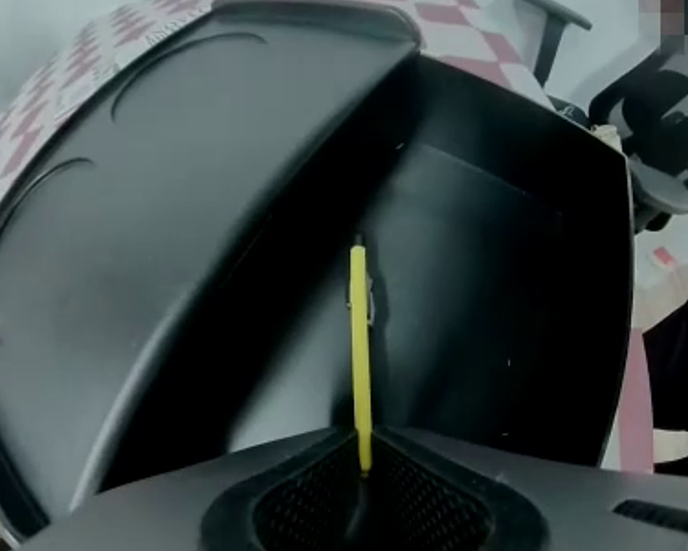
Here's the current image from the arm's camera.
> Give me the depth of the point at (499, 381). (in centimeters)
Its depth is about 11.1 cm.
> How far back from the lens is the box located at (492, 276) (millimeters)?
Looks like 129 mm.
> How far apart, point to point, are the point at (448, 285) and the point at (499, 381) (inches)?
I'd say 2.0 in.
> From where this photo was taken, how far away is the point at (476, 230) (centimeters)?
Around 13.9 cm.
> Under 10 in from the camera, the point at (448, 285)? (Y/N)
Y.
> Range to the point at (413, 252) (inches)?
5.3 in.
